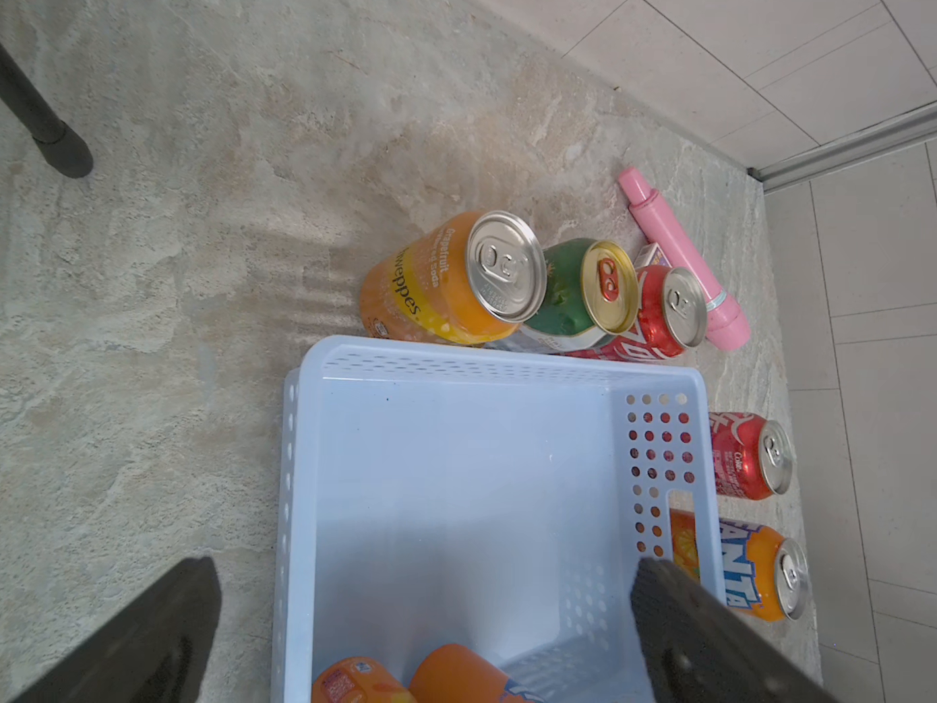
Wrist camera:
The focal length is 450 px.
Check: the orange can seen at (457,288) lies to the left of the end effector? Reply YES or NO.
NO.
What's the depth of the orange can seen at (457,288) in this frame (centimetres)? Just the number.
21
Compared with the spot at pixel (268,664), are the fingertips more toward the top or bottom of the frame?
Top.
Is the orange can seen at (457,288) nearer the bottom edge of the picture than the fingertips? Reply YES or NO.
NO.
